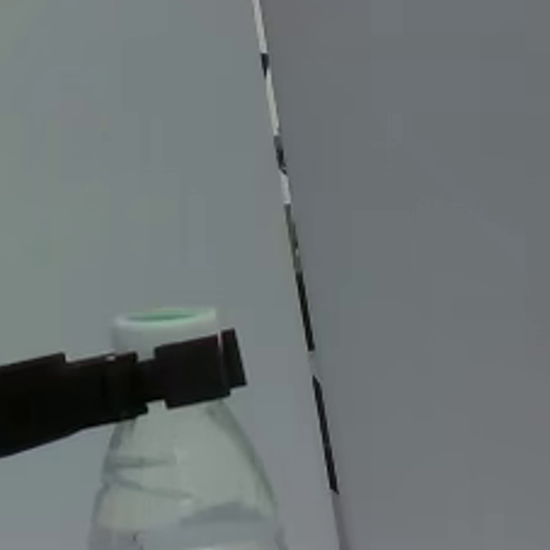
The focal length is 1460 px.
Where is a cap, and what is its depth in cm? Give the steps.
Pixel: (144, 333)
Edge pixels: (112, 340), (217, 322)
Size in pixels = √((217 - 112)² + (340 - 322)²) = 107 px
Actual size ≈ 3.3 cm
Distance = focal length · actual size / size in pixels = 1460 · 3.3 / 107 = 45.0 cm
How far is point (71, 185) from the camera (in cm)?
87.0
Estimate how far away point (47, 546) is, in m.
0.860
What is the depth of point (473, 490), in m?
0.786
